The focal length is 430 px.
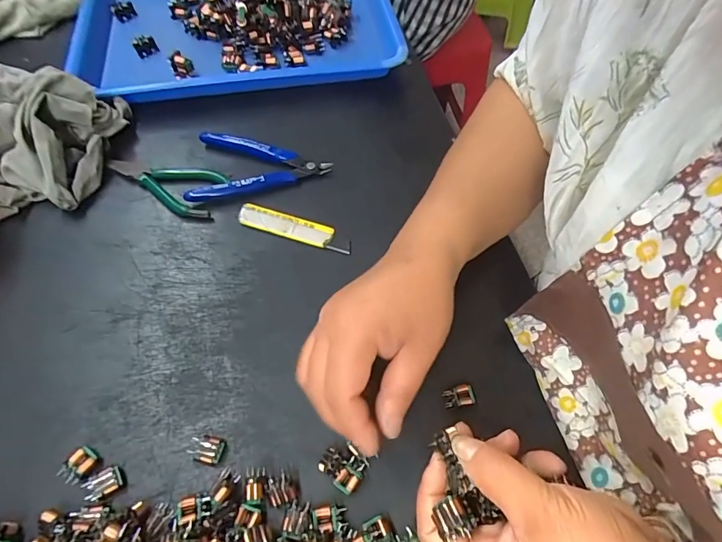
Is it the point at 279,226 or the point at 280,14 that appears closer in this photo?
the point at 279,226

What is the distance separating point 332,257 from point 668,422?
24.1 cm

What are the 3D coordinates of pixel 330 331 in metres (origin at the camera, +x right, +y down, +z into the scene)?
(-0.016, 0.033, 0.235)

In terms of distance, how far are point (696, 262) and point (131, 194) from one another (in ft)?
1.32

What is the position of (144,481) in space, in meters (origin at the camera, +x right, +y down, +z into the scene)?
(-0.132, 0.129, 0.268)

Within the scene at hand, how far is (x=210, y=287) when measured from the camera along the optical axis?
33.8 cm

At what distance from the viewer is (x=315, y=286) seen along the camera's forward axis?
0.34 m

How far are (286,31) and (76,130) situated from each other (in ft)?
0.74

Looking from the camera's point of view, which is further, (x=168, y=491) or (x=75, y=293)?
(x=75, y=293)

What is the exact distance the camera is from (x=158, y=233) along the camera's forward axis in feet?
1.19

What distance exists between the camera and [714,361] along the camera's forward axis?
17.3cm

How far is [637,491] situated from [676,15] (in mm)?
247

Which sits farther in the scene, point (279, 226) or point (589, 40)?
point (279, 226)

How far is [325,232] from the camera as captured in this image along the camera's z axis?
358 mm

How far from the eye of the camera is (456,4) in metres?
0.76

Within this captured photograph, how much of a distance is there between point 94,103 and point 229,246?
0.17 metres

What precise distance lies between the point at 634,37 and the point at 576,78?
0.098 feet

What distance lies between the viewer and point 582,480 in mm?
260

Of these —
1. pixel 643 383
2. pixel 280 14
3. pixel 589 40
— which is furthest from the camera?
pixel 280 14

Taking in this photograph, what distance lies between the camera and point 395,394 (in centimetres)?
24.5

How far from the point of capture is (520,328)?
0.949ft

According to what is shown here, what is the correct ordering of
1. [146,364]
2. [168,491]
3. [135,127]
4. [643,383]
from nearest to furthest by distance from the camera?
[643,383] < [168,491] < [146,364] < [135,127]

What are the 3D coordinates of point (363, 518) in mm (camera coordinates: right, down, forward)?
(2, 147, 254)
